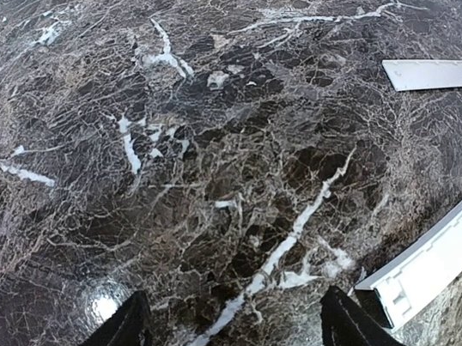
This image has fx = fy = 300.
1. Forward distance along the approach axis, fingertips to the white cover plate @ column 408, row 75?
Roughly 14.3 centimetres.
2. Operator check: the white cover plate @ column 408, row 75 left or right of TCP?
Right.
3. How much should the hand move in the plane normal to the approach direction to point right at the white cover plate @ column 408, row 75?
13.6 centimetres to the right and 5.9 centimetres up.
